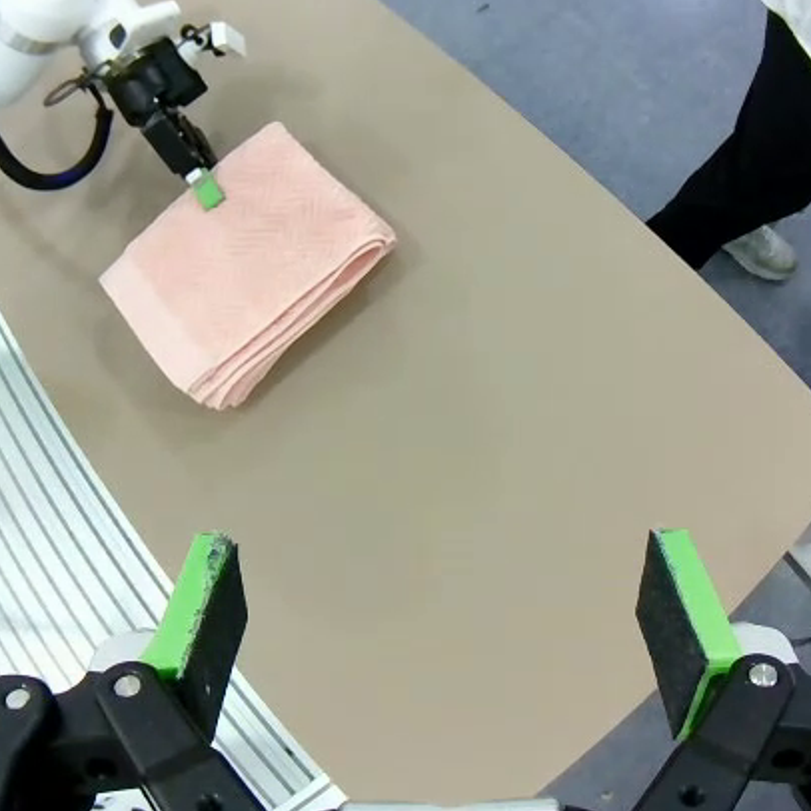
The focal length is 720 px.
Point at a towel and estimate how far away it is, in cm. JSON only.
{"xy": [220, 286], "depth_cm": 67.0}
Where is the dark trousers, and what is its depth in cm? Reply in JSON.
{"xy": [794, 142], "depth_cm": 91.7}
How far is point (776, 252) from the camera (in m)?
1.63
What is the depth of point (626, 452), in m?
0.66
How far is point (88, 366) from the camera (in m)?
0.72
